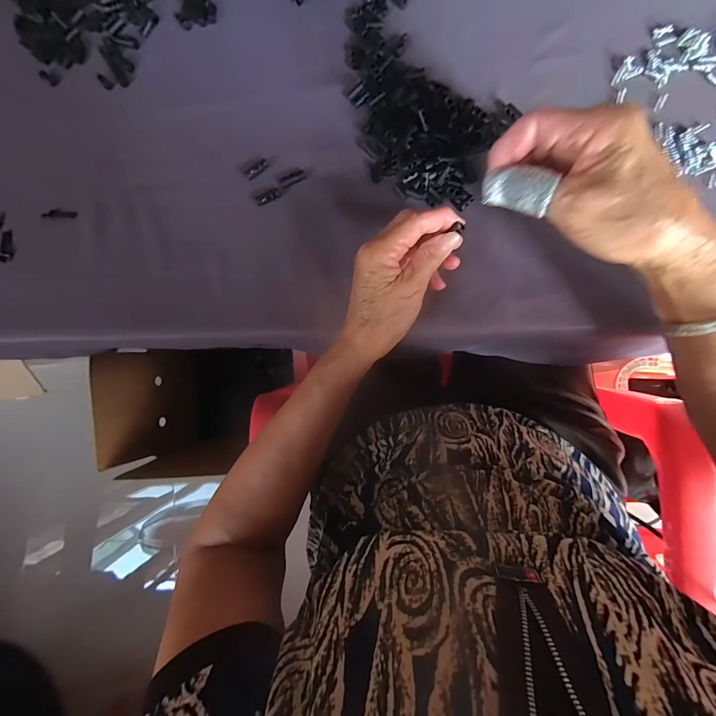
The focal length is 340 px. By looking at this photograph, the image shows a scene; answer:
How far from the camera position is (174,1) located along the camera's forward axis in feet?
1.162

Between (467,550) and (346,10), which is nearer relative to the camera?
(467,550)

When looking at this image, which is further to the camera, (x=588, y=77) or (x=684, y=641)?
(x=588, y=77)

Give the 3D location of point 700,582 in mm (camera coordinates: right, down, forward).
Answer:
(304, 199, 303)

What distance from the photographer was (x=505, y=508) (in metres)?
0.257

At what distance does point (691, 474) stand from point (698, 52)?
36.3cm

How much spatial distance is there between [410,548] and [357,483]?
0.104 meters

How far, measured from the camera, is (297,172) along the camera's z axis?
0.329 m

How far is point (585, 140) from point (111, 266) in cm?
45.3

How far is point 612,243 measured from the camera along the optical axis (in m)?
0.204

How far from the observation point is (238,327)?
0.362 metres

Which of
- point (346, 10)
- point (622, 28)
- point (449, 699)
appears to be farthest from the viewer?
point (346, 10)

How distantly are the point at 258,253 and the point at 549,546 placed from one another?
343mm

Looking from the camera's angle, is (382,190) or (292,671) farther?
(382,190)

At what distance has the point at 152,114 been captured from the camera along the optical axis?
0.350 meters

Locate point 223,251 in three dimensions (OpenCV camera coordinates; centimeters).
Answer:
(-13.6, -10.8, 34.6)

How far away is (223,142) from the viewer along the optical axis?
33.9 cm

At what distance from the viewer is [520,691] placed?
15.5 centimetres

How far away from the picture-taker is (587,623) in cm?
18.2

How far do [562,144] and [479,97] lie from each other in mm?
158

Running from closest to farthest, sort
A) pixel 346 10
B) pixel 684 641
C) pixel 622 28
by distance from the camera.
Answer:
1. pixel 684 641
2. pixel 622 28
3. pixel 346 10

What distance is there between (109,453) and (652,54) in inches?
36.17

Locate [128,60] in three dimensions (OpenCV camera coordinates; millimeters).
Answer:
(-242, -314, 359)
